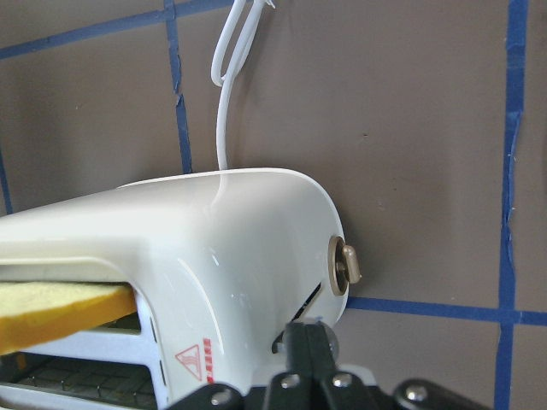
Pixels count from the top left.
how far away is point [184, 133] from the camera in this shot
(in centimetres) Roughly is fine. About 34 centimetres from the camera.
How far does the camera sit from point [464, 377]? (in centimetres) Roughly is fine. Point [464, 377] sits about 29 centimetres away.
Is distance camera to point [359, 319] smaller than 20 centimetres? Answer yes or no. No.
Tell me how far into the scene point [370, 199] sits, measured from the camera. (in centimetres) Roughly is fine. 29 centimetres from the camera.
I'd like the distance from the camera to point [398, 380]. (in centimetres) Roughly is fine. It's 31 centimetres away.
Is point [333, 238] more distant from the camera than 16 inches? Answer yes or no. No.
